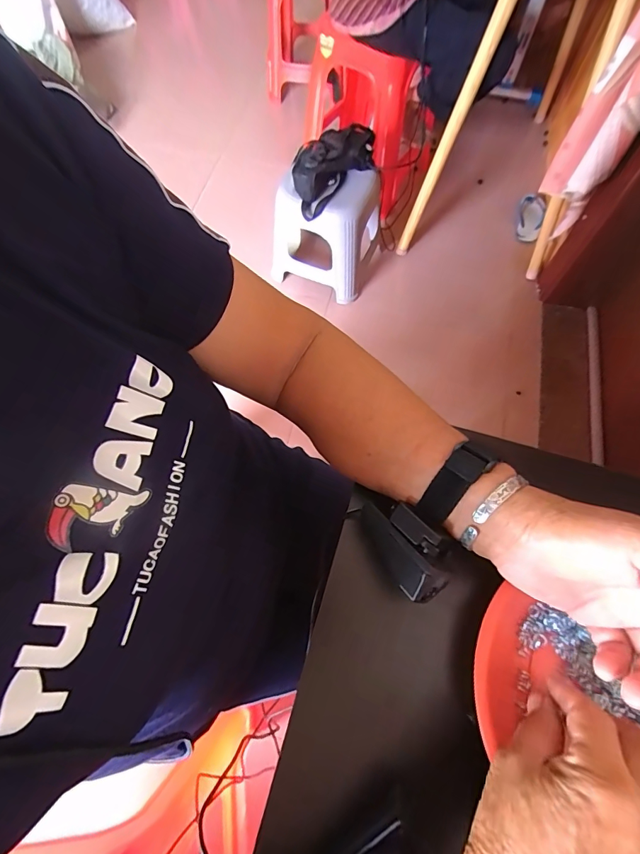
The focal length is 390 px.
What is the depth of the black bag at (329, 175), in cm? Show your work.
Opposite edges: (295, 192), (373, 131)
Actual size ≈ 27.6 cm
Size in the image = √((373 - 295)² + (192 - 131)²) = 99 px
Distance from the camera = focal length · actual size / size in the image = 390 · 27.6 / 99 = 108.7 cm
